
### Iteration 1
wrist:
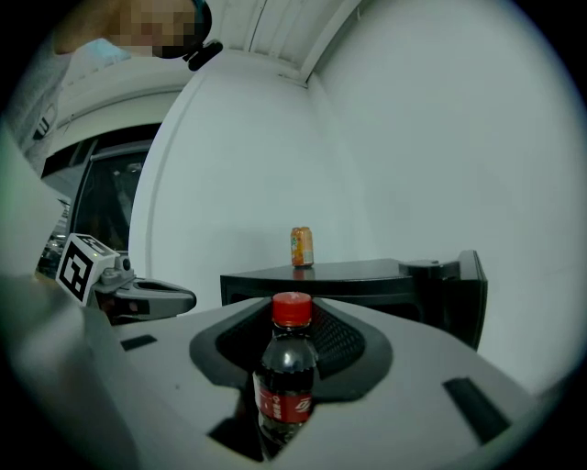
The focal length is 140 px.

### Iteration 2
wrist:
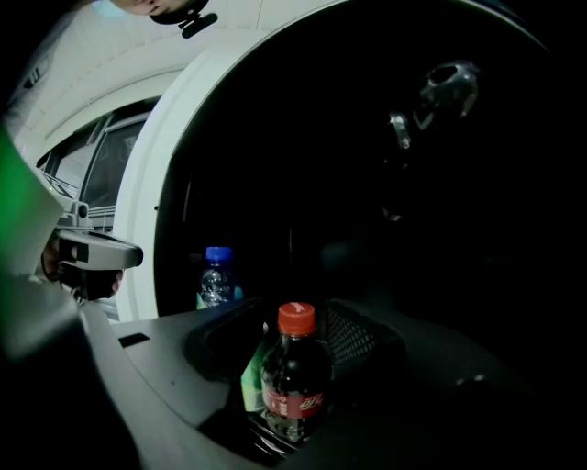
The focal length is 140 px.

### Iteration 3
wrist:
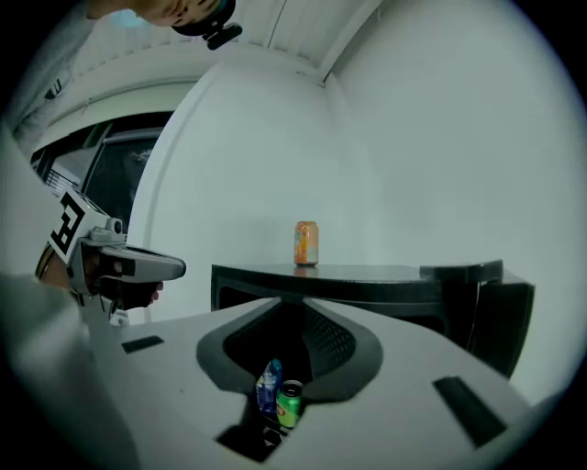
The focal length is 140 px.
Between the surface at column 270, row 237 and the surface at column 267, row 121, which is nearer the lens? surface at column 270, row 237
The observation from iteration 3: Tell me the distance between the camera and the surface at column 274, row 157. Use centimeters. 65
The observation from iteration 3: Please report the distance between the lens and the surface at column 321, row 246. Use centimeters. 65
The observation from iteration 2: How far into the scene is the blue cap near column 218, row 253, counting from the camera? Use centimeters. 18
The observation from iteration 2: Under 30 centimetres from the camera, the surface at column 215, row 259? yes
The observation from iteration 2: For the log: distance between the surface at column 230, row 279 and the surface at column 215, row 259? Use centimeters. 4
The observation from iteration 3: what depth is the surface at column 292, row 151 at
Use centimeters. 69
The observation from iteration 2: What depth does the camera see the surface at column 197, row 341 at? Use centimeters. 4
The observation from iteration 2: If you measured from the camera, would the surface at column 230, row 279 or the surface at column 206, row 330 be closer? surface at column 206, row 330
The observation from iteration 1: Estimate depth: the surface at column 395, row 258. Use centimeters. 51
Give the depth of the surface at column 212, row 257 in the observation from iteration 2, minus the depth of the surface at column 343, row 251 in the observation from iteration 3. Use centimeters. -52
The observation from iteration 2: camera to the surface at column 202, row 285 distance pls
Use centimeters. 16
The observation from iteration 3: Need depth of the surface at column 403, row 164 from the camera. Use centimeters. 47
